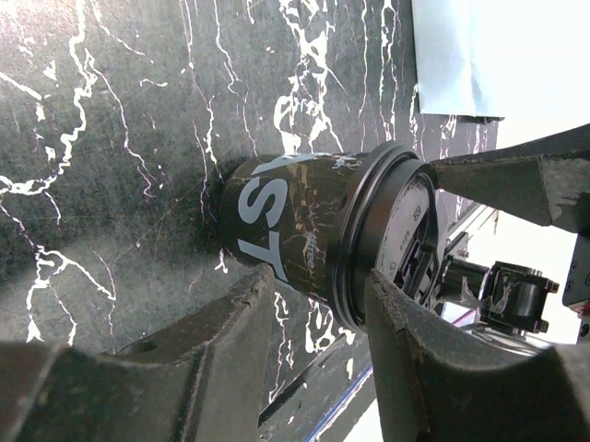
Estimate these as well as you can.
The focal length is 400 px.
Which one is closer to the lens, the surface at (123, 110) or the surface at (27, 135), in this image?
The surface at (27, 135)

ok so the surface at (477, 395) and the surface at (528, 113), which one is further away from the camera in this shot
The surface at (528, 113)

distance camera the surface at (253, 307)
Approx. 0.101 m

how far away is the surface at (159, 204) from the camera in this shot
Approx. 0.196 m

Checking: how far is the surface at (226, 410) from my camera right now?
Approx. 0.075 m

Q: distance between the surface at (159, 204) and the surface at (27, 135)?
Approx. 0.061 m

